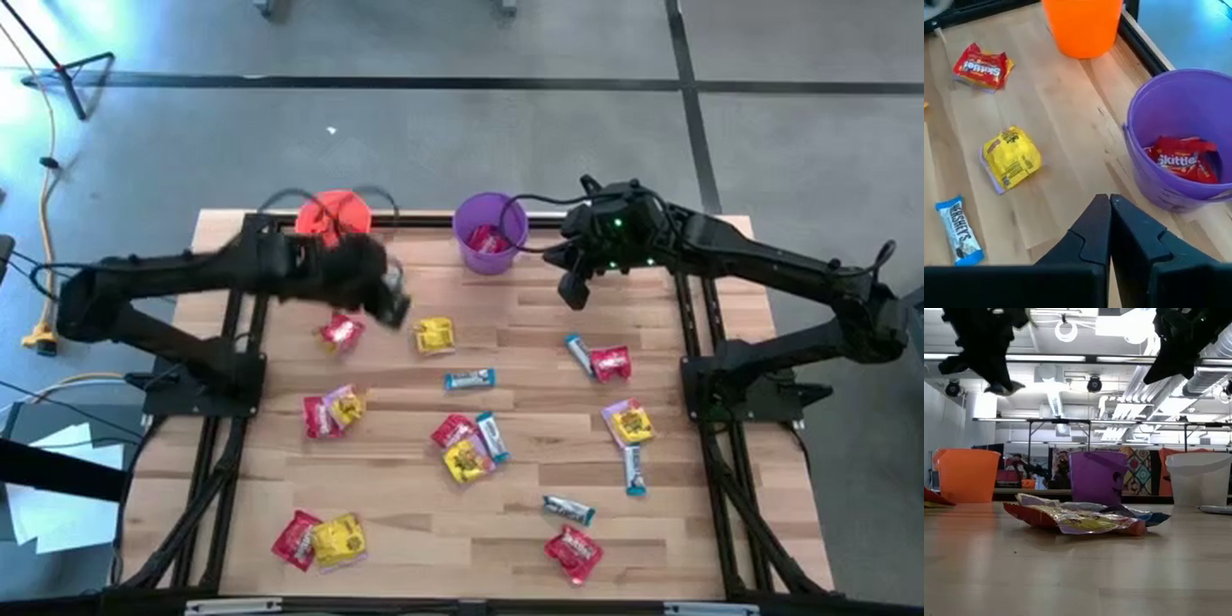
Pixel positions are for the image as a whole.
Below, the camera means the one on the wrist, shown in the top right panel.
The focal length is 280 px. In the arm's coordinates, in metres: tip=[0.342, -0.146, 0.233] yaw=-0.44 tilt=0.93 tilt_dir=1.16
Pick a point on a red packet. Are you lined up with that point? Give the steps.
Red packet: at (1184, 157)
Where the gripper would land if lowered straight down: (1104, 292)
Error right in the picture ~ 0.106 m
Error up in the picture ~ 0.149 m
Picture right, in the arm's axes = (cos(yaw), sin(yaw)) = (cos(-0.44), sin(-0.44)) = (0.905, -0.426)
Picture up, in the arm's axes = (-sin(yaw), cos(yaw)) = (0.426, 0.905)
Move = error right * picture right + error up * picture up = 0.106 * (0.905, -0.426) + 0.149 * (0.426, 0.905) = (0.159, 0.090) m
Goal = tip + move = (0.342, -0.146) + (0.159, 0.090) = (0.501, -0.056) m
Length of the move = sqrt(0.159**2 + 0.090**2) = 0.183 m
Lined up (within 0.02 m)? 0.183 >= 0.02, so no
